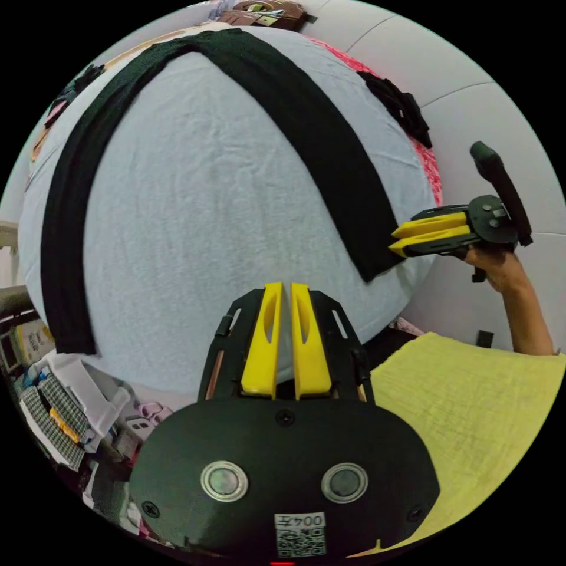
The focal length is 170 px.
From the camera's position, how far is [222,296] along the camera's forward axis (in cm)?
20.1

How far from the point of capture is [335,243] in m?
0.247

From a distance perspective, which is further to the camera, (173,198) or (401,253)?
(401,253)

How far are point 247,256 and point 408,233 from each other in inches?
11.42

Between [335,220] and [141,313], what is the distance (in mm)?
312

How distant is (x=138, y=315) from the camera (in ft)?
0.546

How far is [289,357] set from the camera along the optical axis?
236 millimetres

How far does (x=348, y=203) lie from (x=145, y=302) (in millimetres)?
339

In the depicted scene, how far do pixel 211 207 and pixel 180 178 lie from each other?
0.067 m

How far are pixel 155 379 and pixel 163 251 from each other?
18.3 cm

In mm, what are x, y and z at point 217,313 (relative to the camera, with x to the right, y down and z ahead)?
(-87, 33, 201)

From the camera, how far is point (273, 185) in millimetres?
211

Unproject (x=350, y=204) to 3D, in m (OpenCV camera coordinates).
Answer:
(0.110, -0.142, 0.250)

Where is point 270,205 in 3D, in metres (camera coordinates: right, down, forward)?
(-0.021, -0.113, 0.212)

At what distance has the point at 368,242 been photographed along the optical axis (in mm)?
266

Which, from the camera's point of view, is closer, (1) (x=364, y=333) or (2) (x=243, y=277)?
(2) (x=243, y=277)

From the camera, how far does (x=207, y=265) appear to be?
193mm

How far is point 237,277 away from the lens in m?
0.206

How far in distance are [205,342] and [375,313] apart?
0.291m

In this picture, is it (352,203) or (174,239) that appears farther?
(352,203)

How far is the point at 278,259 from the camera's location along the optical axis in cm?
22.1
